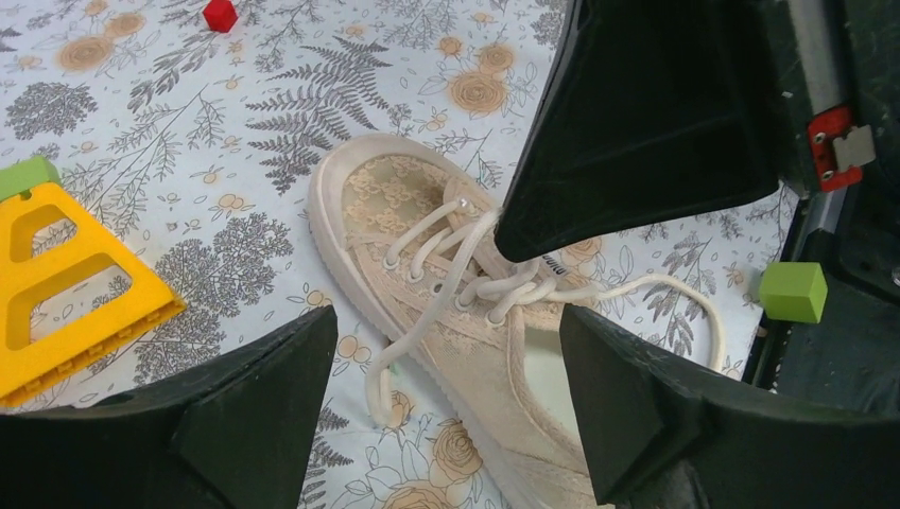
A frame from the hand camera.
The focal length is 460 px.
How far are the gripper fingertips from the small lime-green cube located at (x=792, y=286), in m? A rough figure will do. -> 0.22 m, roughly.
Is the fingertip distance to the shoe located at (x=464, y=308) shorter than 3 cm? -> no
